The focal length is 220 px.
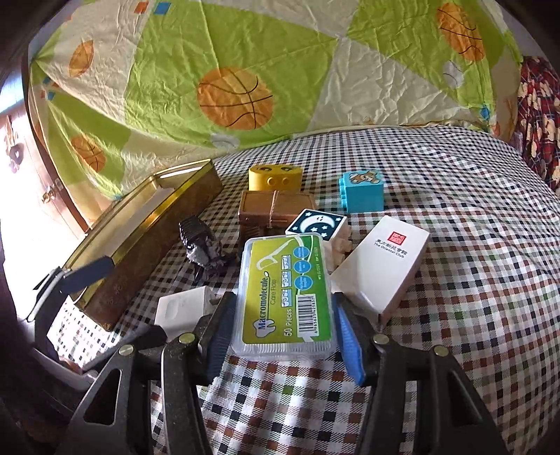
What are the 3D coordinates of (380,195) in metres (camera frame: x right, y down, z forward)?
(0.092, -0.043, 0.185)

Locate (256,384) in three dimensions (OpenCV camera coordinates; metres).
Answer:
(-0.016, 0.087, 0.108)

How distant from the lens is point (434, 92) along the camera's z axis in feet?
0.923

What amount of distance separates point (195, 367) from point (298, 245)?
90 millimetres

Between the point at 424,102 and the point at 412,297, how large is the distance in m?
0.427

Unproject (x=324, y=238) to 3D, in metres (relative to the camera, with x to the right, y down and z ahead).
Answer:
(0.029, -0.002, 0.144)

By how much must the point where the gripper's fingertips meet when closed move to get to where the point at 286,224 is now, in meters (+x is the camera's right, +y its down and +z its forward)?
(0.002, -0.051, 0.064)

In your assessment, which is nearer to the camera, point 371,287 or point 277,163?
point 371,287

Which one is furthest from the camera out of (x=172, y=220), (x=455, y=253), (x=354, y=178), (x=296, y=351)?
(x=172, y=220)

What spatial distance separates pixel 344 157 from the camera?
1.011ft

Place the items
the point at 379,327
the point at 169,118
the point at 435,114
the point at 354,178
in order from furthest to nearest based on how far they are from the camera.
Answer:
1. the point at 169,118
2. the point at 435,114
3. the point at 354,178
4. the point at 379,327

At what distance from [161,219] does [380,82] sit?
0.447 metres

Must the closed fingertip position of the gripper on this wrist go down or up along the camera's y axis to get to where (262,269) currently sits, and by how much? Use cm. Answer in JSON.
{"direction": "up", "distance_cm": 2.0}

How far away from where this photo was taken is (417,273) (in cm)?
13.5

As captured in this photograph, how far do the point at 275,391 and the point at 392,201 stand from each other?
202 millimetres

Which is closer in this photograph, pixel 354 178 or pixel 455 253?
pixel 455 253

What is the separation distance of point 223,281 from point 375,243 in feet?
0.416

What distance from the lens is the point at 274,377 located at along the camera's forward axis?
0.111 m

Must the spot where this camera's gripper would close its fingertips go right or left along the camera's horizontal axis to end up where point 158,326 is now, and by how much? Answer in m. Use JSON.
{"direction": "left", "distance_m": 0.065}

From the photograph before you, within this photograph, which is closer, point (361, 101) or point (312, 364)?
point (312, 364)

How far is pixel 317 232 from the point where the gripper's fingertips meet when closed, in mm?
47

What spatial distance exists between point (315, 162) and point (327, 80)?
190 mm

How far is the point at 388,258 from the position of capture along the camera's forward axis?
0.124m

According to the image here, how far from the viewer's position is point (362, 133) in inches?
14.69

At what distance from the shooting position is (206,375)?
62 millimetres

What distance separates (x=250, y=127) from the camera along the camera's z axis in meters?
0.406

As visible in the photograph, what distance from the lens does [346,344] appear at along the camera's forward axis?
0.083 metres
